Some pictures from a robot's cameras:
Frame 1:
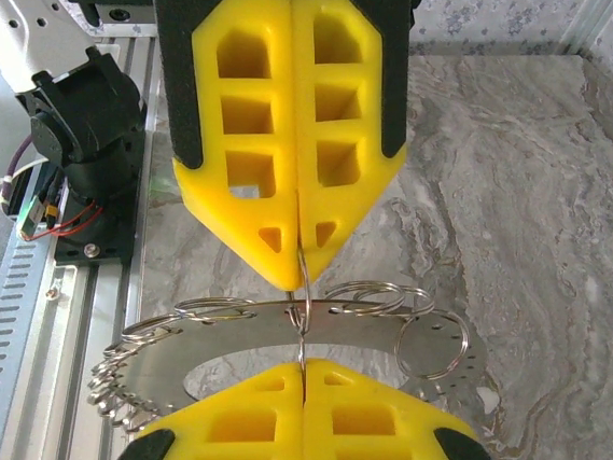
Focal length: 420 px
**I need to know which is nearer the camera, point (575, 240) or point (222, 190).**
The nearer one is point (222, 190).

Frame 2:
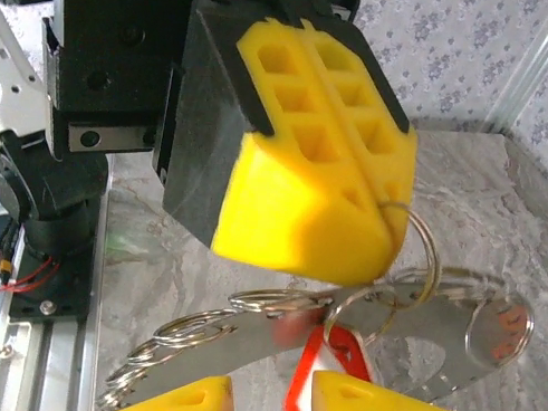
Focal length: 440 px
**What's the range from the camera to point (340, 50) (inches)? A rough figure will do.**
Its depth is about 5 inches.

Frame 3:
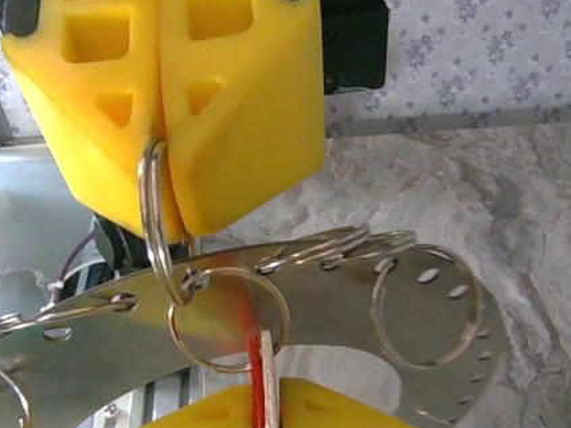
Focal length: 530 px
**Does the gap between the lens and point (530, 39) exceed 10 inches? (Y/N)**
Y.

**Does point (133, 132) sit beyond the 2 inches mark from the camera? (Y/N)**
Y.

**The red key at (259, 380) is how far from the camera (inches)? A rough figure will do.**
The red key at (259, 380) sits about 3 inches away.

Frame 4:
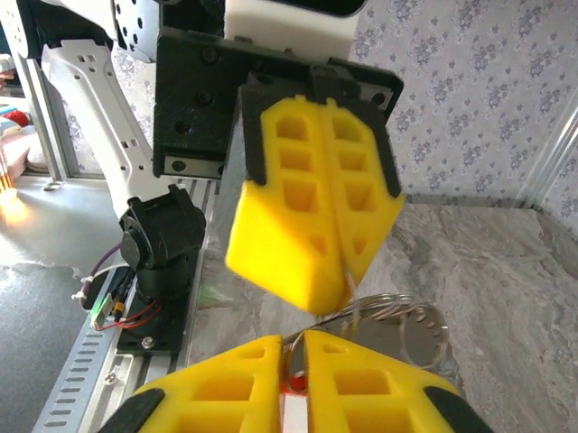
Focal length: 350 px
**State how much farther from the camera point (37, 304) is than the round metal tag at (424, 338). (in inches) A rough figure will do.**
My estimate is 13 inches.

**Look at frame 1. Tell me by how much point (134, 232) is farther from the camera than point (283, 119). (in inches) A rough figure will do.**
It's 13 inches deeper.

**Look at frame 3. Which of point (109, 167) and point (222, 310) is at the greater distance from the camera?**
I'd go with point (222, 310).

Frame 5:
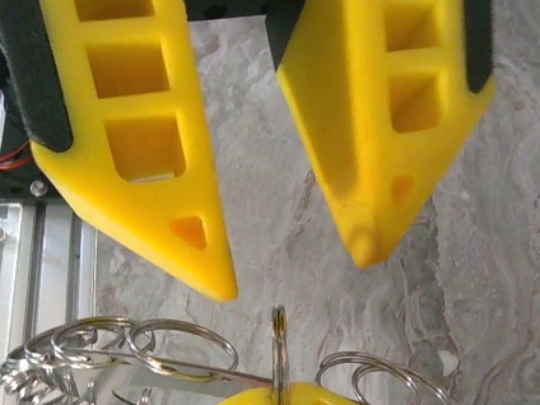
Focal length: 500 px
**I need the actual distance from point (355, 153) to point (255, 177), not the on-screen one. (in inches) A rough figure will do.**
Around 15 inches.

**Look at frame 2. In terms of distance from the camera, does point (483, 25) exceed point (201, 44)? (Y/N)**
Y.

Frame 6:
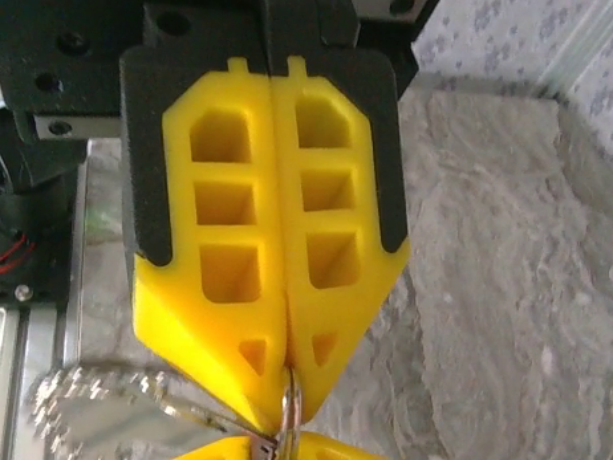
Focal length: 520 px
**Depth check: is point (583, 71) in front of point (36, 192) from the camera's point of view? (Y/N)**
N.

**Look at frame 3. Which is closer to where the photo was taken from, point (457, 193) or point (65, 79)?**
Point (65, 79).

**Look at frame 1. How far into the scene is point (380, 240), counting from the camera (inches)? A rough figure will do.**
About 18 inches from the camera.

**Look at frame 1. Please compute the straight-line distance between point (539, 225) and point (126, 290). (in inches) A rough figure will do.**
18 inches or so.

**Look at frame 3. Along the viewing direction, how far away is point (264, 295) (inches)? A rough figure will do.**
About 4 inches from the camera.

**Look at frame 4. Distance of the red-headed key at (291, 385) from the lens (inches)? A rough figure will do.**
About 4 inches from the camera.

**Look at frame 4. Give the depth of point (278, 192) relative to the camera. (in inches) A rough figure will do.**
4 inches or so.

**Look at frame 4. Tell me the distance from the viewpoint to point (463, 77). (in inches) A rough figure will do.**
It's 26 inches away.

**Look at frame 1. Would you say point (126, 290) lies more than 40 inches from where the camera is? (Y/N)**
N.

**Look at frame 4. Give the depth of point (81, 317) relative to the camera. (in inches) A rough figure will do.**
Approximately 17 inches.

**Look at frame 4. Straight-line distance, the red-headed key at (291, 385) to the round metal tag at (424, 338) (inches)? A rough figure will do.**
~2 inches

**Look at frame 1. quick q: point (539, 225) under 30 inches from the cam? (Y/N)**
Y.

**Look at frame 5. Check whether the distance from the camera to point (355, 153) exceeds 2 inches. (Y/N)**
Y.

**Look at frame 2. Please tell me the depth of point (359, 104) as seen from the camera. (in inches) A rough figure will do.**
I'd estimate 5 inches.

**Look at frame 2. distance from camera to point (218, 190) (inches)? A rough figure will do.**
Roughly 4 inches.

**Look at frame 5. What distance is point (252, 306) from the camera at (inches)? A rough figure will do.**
About 16 inches.

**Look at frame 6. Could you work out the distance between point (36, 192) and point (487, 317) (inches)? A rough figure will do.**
About 18 inches apart.

